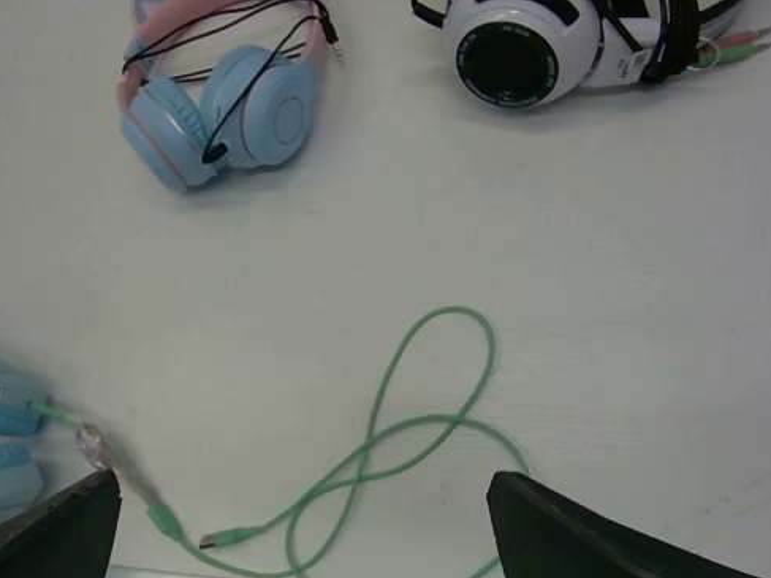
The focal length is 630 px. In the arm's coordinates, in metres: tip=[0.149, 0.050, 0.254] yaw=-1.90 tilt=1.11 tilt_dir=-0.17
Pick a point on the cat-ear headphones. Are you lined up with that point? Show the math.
Cat-ear headphones: at (524, 53)
Spot straight below the gripper: (435, 514)
Gap right in the image ≈ 0.079 m
Gap up in the image ≈ 0.270 m
Image right, in the arm's axes = (cos(yaw), sin(yaw)) = (cos(-1.90), sin(-1.90)) = (-0.323, -0.946)
Image up, in the arm's axes = (-sin(yaw), cos(yaw)) = (0.946, -0.323)
Move = gap right × image right + gap up × image up = 0.079 × (-0.323, -0.946) + 0.270 × (0.946, -0.323) = (0.230, -0.162) m
Goal = tip + move = (0.149, 0.050) + (0.230, -0.162) = (0.379, -0.112) m
Distance to move = √(0.230² + (-0.162)²) = 0.281 m
Lined up (within 0.02 m)? 0.281 ≥ 0.02, so no
